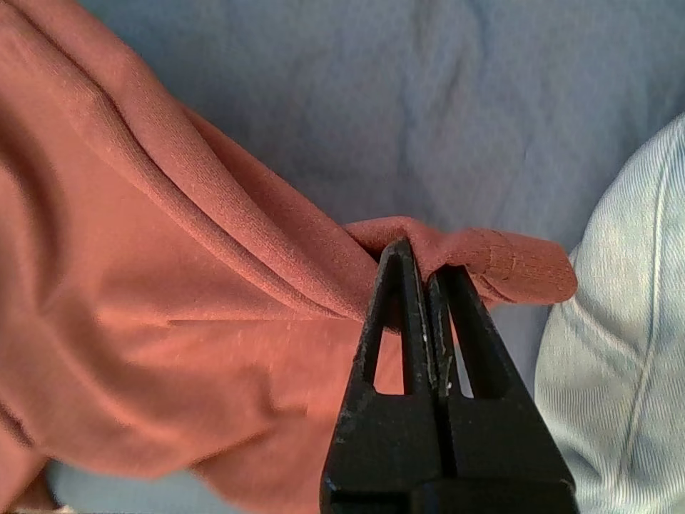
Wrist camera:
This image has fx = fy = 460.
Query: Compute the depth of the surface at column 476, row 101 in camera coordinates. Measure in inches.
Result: Roughly 9.1 inches from the viewpoint.
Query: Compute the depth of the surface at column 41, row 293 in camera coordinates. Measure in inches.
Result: Roughly 11.3 inches from the viewpoint.
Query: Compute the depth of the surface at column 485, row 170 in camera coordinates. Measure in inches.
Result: Roughly 9.2 inches from the viewpoint.
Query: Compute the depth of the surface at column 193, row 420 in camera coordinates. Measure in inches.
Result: Roughly 10.7 inches from the viewpoint.
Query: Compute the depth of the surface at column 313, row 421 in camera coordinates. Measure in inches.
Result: Roughly 10.3 inches from the viewpoint.
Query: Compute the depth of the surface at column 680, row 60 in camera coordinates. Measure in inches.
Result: Roughly 7.8 inches from the viewpoint.
